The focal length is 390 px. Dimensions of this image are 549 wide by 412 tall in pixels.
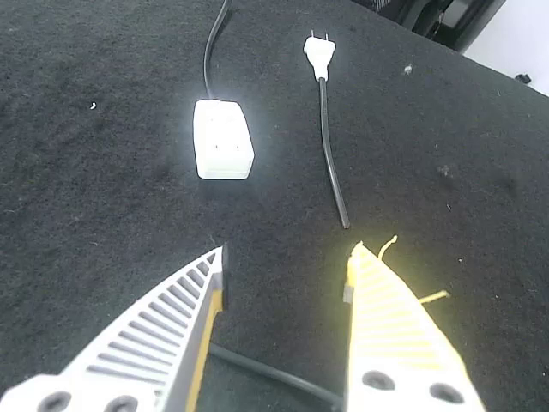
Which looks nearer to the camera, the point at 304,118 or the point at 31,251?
the point at 31,251

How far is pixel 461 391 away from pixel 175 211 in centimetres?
16.1

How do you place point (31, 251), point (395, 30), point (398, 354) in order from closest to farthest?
1. point (398, 354)
2. point (31, 251)
3. point (395, 30)

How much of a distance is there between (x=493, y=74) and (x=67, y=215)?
40.3cm

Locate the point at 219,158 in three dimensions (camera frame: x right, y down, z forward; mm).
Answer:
(-25, -23, 212)

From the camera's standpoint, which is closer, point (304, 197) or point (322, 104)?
point (304, 197)

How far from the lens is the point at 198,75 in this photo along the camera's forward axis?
27.3 centimetres

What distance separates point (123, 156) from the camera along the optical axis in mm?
218

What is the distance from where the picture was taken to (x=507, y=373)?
0.683ft

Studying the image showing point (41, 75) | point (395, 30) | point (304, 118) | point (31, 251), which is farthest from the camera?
point (395, 30)

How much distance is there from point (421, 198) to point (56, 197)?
0.724 ft

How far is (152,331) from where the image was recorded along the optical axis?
9.0 cm

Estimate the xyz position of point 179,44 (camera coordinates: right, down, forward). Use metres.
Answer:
(-0.062, -0.114, 0.286)

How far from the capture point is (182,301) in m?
0.102

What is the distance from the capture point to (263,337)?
18.3cm

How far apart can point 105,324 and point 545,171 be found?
345mm

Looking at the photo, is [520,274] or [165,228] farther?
[520,274]

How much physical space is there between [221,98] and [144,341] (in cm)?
20.6

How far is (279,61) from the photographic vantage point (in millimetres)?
307

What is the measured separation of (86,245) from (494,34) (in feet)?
2.948

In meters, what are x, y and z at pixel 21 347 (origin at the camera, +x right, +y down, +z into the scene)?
(-0.097, 0.059, 0.157)

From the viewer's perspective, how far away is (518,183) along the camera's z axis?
302mm

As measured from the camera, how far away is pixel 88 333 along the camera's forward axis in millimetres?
165
